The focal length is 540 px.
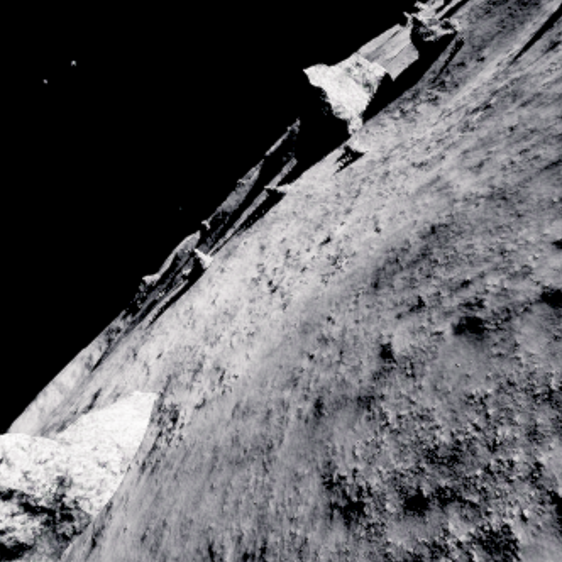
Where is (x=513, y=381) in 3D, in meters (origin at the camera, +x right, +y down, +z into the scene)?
(2.90, 1.24, 6.56)

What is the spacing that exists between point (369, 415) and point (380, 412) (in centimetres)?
28

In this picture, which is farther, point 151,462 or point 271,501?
point 151,462

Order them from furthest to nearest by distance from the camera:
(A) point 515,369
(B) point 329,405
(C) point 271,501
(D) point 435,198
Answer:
(D) point 435,198
(B) point 329,405
(C) point 271,501
(A) point 515,369

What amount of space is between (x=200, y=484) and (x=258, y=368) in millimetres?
4133

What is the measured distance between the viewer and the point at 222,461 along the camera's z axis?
45.0 ft

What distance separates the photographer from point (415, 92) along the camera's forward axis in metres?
45.2

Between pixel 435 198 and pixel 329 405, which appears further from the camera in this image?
pixel 435 198

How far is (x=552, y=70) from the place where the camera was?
15087 mm

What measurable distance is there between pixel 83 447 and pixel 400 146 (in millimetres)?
24324

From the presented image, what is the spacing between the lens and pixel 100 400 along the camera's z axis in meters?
31.1

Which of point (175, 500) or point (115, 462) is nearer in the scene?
point (175, 500)

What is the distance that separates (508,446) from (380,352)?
184 inches

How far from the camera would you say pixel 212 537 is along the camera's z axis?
445 inches

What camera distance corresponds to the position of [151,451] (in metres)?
19.3

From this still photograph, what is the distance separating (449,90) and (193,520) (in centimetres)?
3414

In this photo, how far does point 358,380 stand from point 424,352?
1.90 meters

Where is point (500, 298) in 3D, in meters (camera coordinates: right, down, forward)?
(3.41, 0.27, 8.06)

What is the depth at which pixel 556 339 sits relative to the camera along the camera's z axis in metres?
6.33

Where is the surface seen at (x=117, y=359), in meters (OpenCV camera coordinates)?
(-10.59, 4.95, 40.08)

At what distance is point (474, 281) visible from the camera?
9207 mm

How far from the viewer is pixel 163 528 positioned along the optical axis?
13795mm

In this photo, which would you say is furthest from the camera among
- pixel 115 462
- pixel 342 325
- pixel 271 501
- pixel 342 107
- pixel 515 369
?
pixel 342 107
